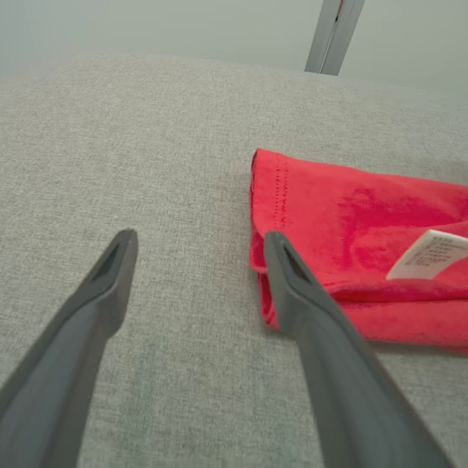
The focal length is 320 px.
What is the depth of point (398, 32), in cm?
60.1
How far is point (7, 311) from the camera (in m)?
0.152
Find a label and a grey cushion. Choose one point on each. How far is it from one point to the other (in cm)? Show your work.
Label: at (439, 249), depth: about 12.7 cm
Grey cushion: at (103, 145), depth: about 24.1 cm
Difference across the image: about 18.2 cm
Depth difference = 24.1 - 12.7 = 11.4 cm
Distance = sqrt(difference across the image^2 + depth difference^2) = sqrt(18.2^2 + 11.4^2) = 21.5 cm
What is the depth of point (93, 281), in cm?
8.1
